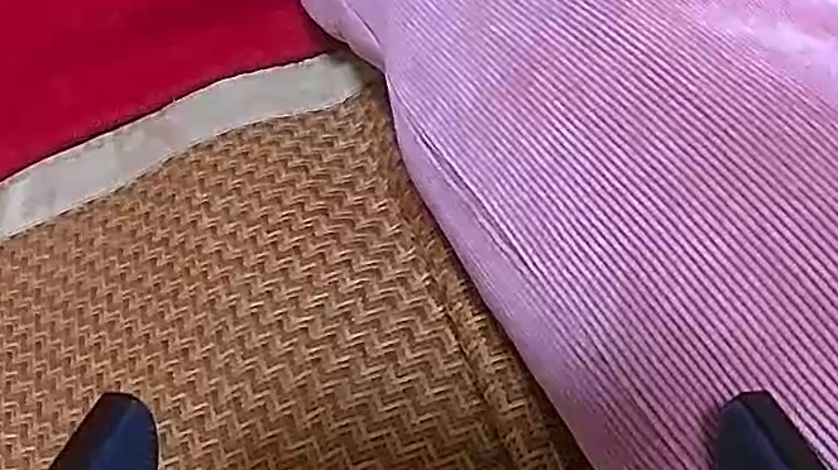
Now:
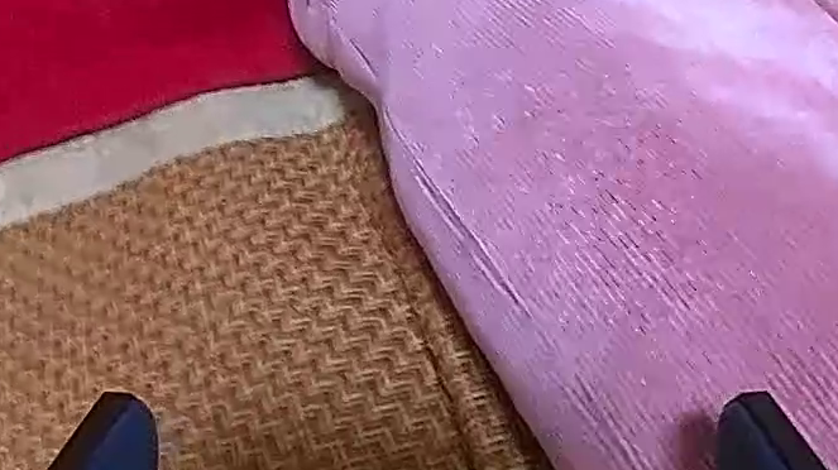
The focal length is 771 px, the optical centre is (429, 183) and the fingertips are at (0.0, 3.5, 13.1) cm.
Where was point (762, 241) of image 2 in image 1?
[778, 179]
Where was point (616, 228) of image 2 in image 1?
[620, 174]
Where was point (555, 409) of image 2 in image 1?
[567, 370]
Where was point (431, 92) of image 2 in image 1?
[429, 52]
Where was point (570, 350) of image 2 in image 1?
[579, 307]
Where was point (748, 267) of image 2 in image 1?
[763, 207]
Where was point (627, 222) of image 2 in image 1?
[632, 168]
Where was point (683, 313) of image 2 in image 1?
[694, 261]
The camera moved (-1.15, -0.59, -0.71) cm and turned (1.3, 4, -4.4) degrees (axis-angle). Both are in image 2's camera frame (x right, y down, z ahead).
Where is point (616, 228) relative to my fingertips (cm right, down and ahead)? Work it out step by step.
Match in image 1: (620, 174)
Lens distortion: small
With the camera's turn undone = (620, 174) rotated by (-1.3, -4, 4.4) degrees = (563, 204)
Parallax in x = 563 − 616 = -53 px
Pixels from centre = 563 − 429 = 134 px
Depth = (focal length × move right − pixels from centre × move ahead) / parallax = (771 × (-1.15) − 134 × (-0.71)) / (-53) = (-886.65 − (-95.14)) / (-53) = -791.51 / (-53) = 14.9 cm
Right of the camera = (x − centre x) × depth / focal length = (616 − 429) × 14.9 / 771 = 3.6 cm
Down from the camera = (y − centre y) × depth / focal length = (228 − 183) × 14.9 / 771 = 0.9 cm
From the fingertips = (right, down, depth) − fingertips = (3.6, 0.9, 14.9) − (0.0, 3.5, 13.1) = (3.6, -2.6, 1.8) cm
Between the fingers? no
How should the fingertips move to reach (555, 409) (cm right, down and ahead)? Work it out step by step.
Match in image 1: (567, 370)
Lens distortion: small
With the camera's turn undone = (567, 370) rotated by (-1.3, -4, 4.4) degrees = (497, 395)
Parallax in x = 497 − 555 = -58 px
Pixels from centre = 497 − 429 = 68 px
Depth = (focal length × move right − pixels from centre × move ahead) / parallax = (771 × (-1.15) − 68 × (-0.71)) / (-58) = (-886.65 − (-48.28)) / (-58) = -838.37 / (-58) = 14.5 cm
Right of the camera ≈ 2.5 cm
Down from the camera ≈ 4.4 cm
From the fingertips = (right, down, depth) − fingertips = (2.5, 4.4, 14.5) − (0.0, 3.5, 13.1) = (2.5, 0.9, 1.4) cm
Between the fingers? maybe
